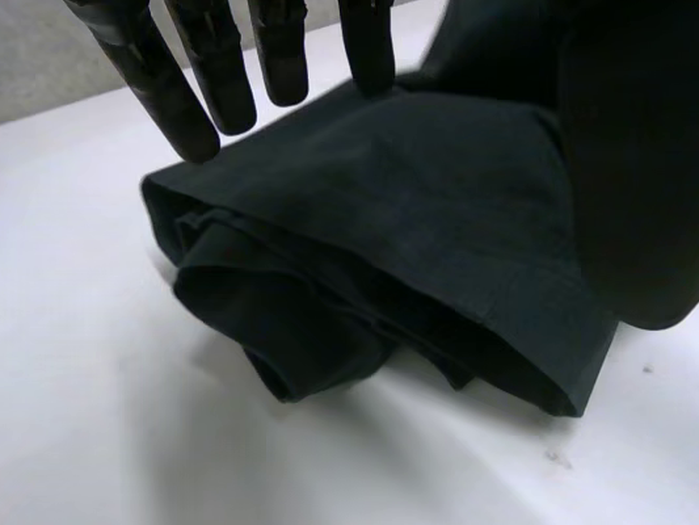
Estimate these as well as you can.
Depth to the spot at pixel (1,99), please.
=> ~60.8 centimeters
At what distance from the camera does the spot at pixel (328,80) appear?
=> ~55.1 centimeters
If I'm looking through this camera, how far away is the spot at pixel (80,37)?
=> ~62.1 centimeters
How far back from the lens is the spot at pixel (436,4)?
=> ~78.4 centimeters
Can you tell how far the spot at pixel (314,51) is from the camera?
=> ~66.5 centimeters
